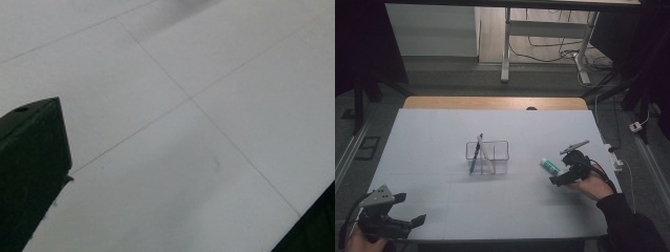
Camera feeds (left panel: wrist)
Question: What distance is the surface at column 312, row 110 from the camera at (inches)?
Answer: roughly 8.9 in

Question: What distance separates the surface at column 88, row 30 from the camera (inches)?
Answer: roughly 9.2 in

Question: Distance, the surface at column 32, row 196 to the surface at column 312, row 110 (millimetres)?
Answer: roughly 212 mm

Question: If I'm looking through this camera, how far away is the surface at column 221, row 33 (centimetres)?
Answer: roughly 25.4 cm

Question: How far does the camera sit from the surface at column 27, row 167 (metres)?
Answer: roughly 0.074 m

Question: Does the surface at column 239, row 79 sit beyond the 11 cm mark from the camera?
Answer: yes

